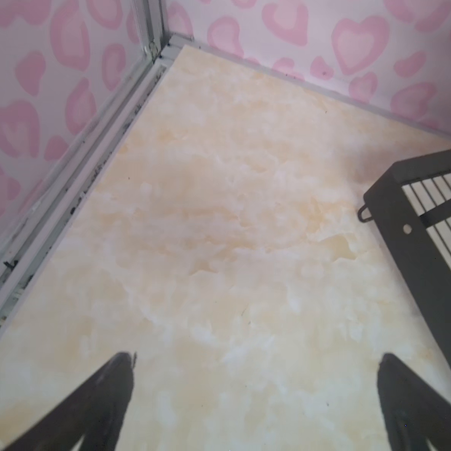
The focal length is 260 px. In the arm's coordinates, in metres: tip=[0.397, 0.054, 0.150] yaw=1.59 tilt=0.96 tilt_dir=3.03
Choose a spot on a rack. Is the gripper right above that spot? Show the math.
Rack: at (422, 263)
Going straight down, the gripper lands at: (223, 364)
Gap right in the image ≈ 0.171 m
Gap up in the image ≈ 0.075 m
Image right, in the arm's axes = (cos(yaw), sin(yaw)) = (cos(1.59), sin(1.59)) = (-0.019, 1.000)
Image up, in the arm's axes = (-sin(yaw), cos(yaw)) = (-1.000, -0.019)
Move = gap right * image right + gap up * image up = 0.171 * (-0.019, 1.000) + 0.075 * (-1.000, -0.019) = (-0.078, 0.170) m
Goal = tip + move = (0.397, 0.054) + (-0.078, 0.170) = (0.319, 0.224) m
Length of the move = sqrt((-0.078)^2 + 0.170^2) = 0.187 m
Lined up (within 0.02 m)? 0.187 >= 0.02, so no
